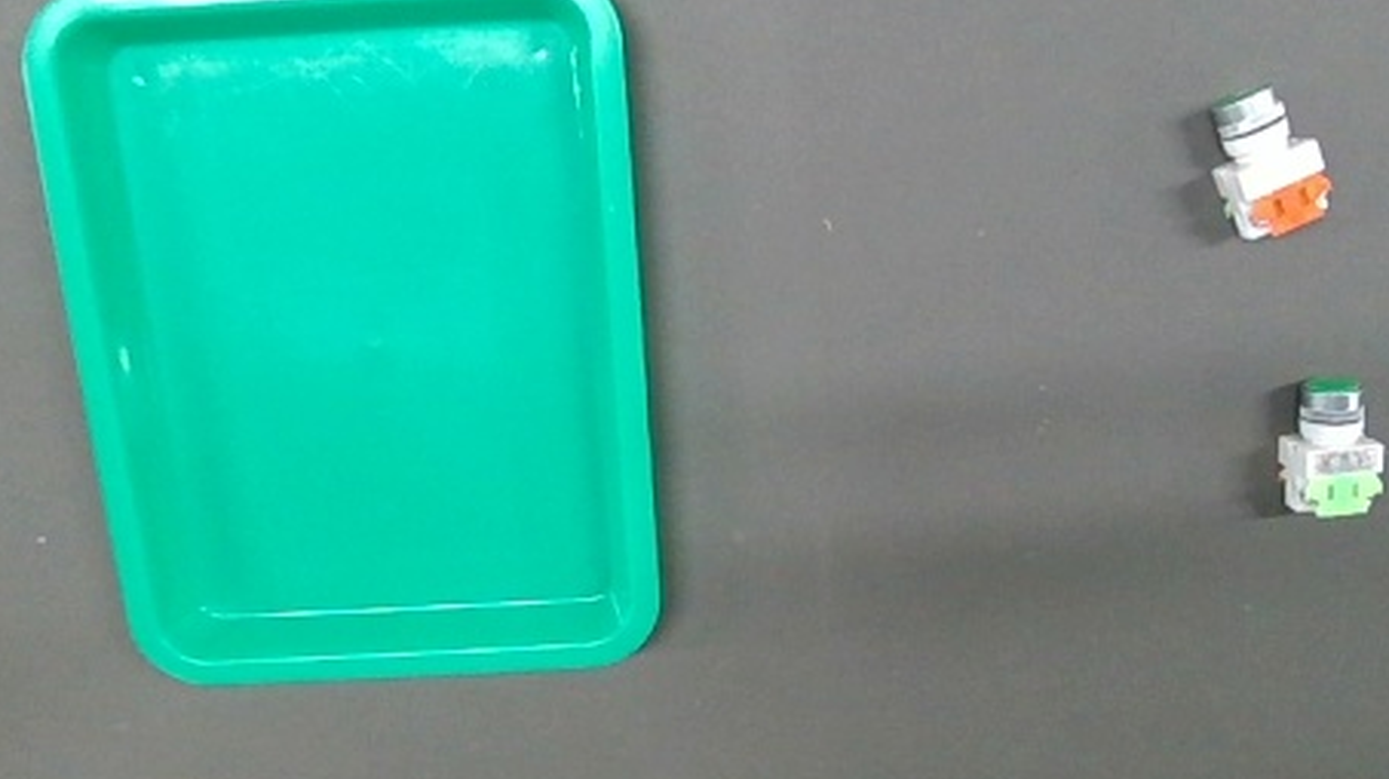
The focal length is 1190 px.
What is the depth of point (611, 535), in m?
0.594
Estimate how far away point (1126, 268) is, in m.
0.564
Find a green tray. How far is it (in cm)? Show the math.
Position in the image: (341, 210)
Opposite edges: (74, 344), (640, 307)
Size in pixels = sqrt((640 - 74)^2 + (344 - 307)^2) = 567 px
Physical size: about 26.3 cm
Depth = focal length * physical size / size in pixels = 1190 * 26.3 / 567 = 55.2 cm
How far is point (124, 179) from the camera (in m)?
0.551
